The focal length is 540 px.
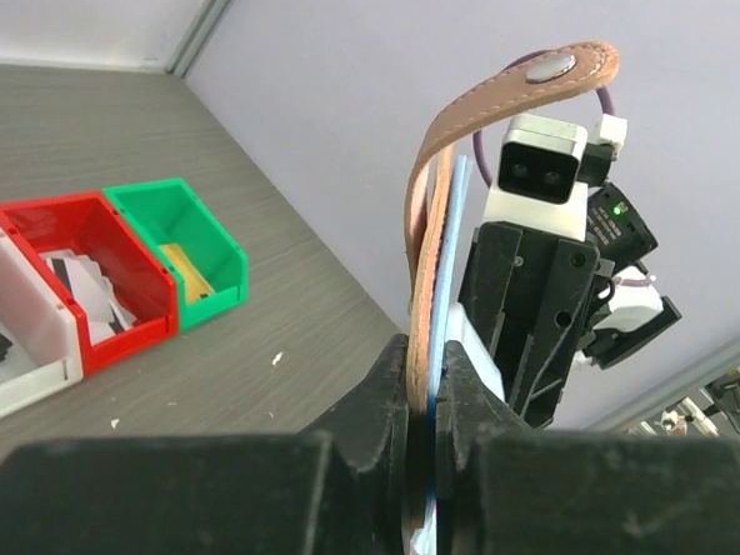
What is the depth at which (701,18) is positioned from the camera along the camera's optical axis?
2.237 feet

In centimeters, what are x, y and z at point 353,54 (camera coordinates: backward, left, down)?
(-91.9, 2.6, -37.7)

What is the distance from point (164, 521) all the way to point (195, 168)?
944 millimetres

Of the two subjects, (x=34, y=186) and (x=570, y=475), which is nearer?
(x=570, y=475)

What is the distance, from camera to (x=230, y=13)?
3.281 feet

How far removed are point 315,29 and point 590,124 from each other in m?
0.491

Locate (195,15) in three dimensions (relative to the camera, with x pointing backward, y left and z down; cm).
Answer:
(-100.1, 30.9, -46.9)

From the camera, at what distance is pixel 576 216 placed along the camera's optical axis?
0.915 feet

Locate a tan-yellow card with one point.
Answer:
(190, 273)

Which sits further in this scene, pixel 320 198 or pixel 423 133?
pixel 320 198

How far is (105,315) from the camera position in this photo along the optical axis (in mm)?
632

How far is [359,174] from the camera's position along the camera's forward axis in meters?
0.974

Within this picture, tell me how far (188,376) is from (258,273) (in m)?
0.231

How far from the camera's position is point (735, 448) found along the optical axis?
0.103ft

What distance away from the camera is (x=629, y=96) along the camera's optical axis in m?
0.747

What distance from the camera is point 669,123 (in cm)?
73.2

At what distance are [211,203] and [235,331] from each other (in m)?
0.243

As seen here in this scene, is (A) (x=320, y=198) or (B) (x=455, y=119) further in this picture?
(A) (x=320, y=198)
